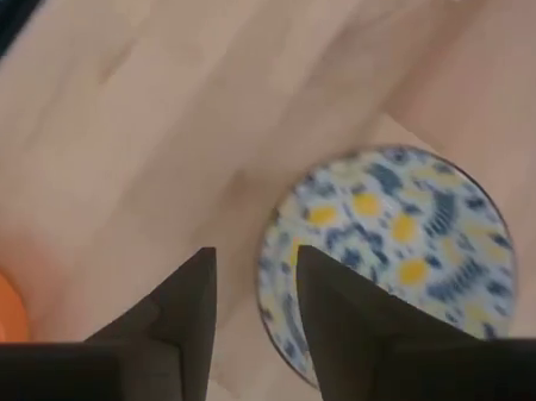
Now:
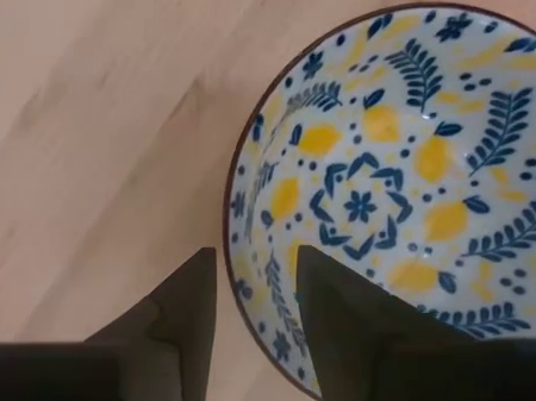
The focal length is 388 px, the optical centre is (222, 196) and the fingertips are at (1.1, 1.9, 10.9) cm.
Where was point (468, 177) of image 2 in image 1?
[428, 243]
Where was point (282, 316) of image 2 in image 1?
[291, 330]
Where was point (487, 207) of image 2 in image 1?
[439, 264]
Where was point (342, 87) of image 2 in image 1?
[335, 185]
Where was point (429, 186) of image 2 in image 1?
[401, 247]
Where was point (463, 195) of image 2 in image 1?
[425, 255]
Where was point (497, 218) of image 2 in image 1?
[445, 272]
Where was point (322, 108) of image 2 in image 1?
[323, 197]
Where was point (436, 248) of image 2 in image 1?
[405, 290]
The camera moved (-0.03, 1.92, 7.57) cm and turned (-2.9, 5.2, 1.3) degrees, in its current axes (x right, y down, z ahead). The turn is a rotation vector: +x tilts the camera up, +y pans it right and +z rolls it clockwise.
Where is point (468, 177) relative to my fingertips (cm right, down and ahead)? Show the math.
Match in image 1: (428, 243)
Lens distortion: small
With the camera's turn undone = (428, 243) rotated by (2.9, -5.2, -1.3) degrees = (385, 218)
Disparity in x = 385 - 468 = -83 px
Pixels from centre = 385 - 222 = 163 px
Depth = (focal length * move right - pixels from centre * move ahead) / disparity = (388 * (-0.03) - 163 * 7.57) / (-83) = (-11.64 - 1233.91) / (-83) = -1245.55 / (-83) = 15.0 cm
Right of the camera ≈ 9.7 cm
Down from the camera ≈ -0.7 cm
Offset = (right, down, depth) - fingertips = (9.7, -0.7, 15.0) - (1.1, 1.9, 10.9) = (8.6, -2.6, 4.1) cm
Is that point where the fingertips would close? no
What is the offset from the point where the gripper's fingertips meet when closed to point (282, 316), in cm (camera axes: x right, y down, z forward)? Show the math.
Match in image 1: (291, 330)
Lens distortion: small
With the camera's turn undone = (291, 330) rotated by (2.9, -5.2, -1.3) degrees = (257, 306)
Disparity in x = 257 - 282 = -25 px
Pixels from centre = 257 - 222 = 35 px
Depth = (focal length * move right - pixels from centre * move ahead) / disparity = (388 * (-0.03) - 35 * 7.57) / (-25) = (-11.64 - 264.95) / (-25) = -276.59 / (-25) = 11.1 cm
Right of the camera = (x - centre x) * depth / focal length = (282 - 222) * 11.1 / 388 = 1.7 cm
Down from the camera = (y - centre y) * depth / focal length = (316 - 196) * 11.1 / 388 = 3.4 cm
Offset = (right, down, depth) - fingertips = (1.7, 3.4, 11.1) - (1.1, 1.9, 10.9) = (0.6, 1.5, 0.2) cm
Is that point where the fingertips would close? maybe
